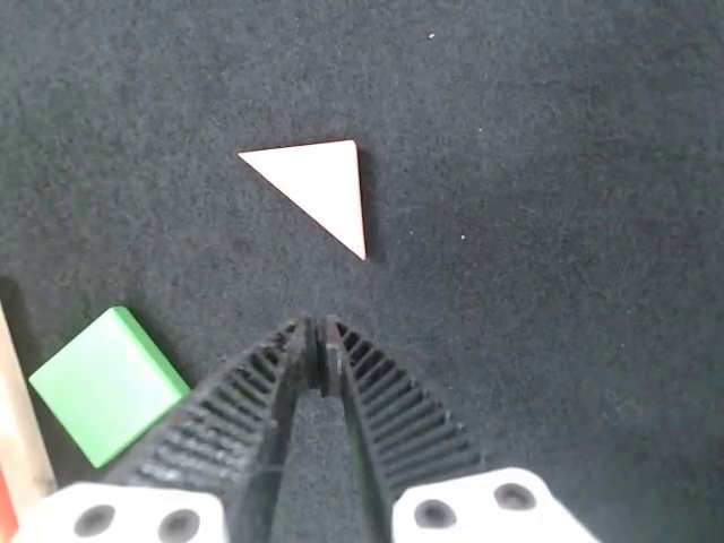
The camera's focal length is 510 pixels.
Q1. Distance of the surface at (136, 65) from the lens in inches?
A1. 7 in

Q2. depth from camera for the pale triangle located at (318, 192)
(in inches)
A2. 6 in

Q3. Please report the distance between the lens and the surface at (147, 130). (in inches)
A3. 7 in

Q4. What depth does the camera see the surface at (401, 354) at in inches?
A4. 6 in

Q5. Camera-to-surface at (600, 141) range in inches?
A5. 6 in

